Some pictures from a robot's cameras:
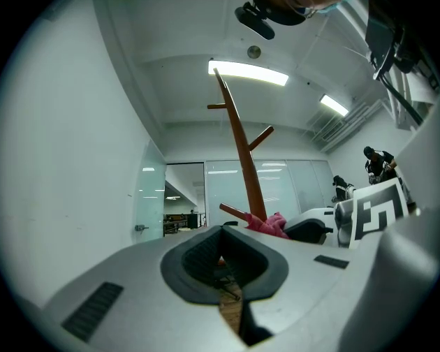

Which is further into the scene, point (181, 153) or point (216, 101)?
Point (181, 153)
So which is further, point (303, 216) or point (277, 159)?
Point (277, 159)
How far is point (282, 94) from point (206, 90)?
1.40 metres
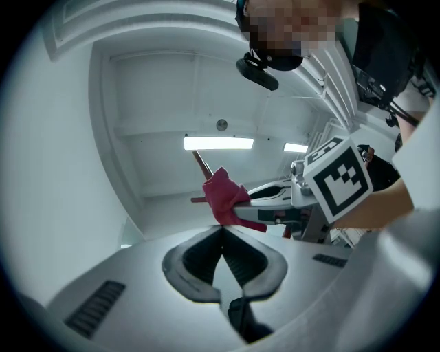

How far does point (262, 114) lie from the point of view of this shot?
1.77 metres
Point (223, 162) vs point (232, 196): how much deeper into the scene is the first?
1.94 metres
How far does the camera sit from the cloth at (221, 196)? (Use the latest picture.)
0.17 metres
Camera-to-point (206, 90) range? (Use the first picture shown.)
1.50 metres
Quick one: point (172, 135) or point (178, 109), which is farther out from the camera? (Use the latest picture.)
Point (172, 135)
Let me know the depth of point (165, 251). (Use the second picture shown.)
0.06 metres
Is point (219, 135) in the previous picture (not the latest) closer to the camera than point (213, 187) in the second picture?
No
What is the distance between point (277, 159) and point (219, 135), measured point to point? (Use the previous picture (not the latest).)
1.42 metres
